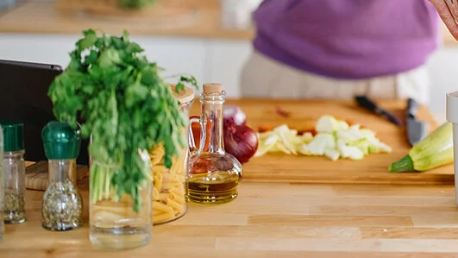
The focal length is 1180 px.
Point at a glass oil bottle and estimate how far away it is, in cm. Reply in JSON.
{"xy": [211, 154], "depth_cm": 157.1}
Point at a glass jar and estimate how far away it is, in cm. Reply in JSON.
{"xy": [173, 174], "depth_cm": 147.7}
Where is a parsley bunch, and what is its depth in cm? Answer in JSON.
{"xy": [117, 112], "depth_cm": 137.5}
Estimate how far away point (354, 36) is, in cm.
223.0
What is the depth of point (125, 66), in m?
1.395
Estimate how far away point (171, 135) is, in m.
1.394
